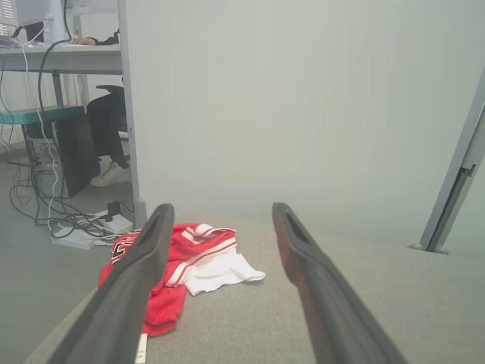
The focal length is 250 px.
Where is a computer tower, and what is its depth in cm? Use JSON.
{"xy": [70, 144], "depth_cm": 148.3}
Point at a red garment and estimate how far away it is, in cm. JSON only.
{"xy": [200, 240], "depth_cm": 40.8}
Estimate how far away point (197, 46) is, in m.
0.706
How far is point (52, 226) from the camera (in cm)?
118.3
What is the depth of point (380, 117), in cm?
65.6
